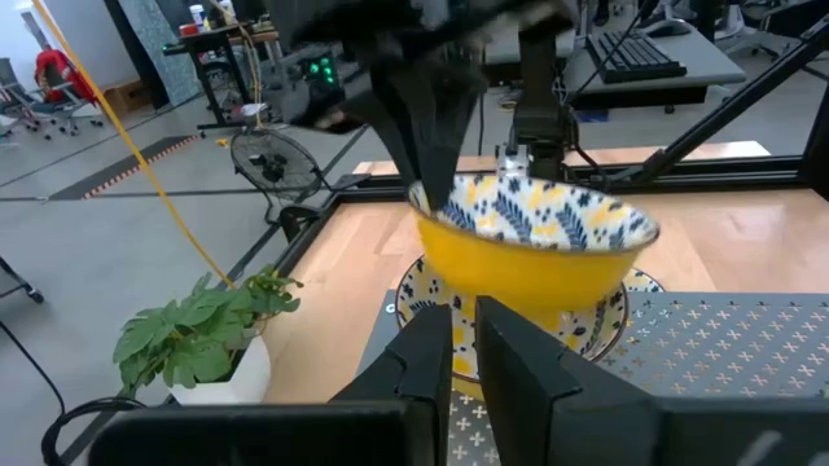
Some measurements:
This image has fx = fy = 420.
Operator: How far do the fingertips need to slide left or right to match up with the white pot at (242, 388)?
Robot: left by 17.2cm
Operator: How far do the fingertips need to slide left or right to match up with the patterned bowl at (505, 253)?
Robot: right by 3.0cm
Operator: What vertical jog, in the gripper's frame, puts the fingertips in line with the white pot?
Robot: down by 20.8cm
Operator: How far forward, along the gripper's axis, is the white pot from the tips of the jaws?
Robot: 21.7cm
Operator: How far should the end effector advance along its axis to be level with the patterned bowl at (505, 253)?
Robot: 8.2cm
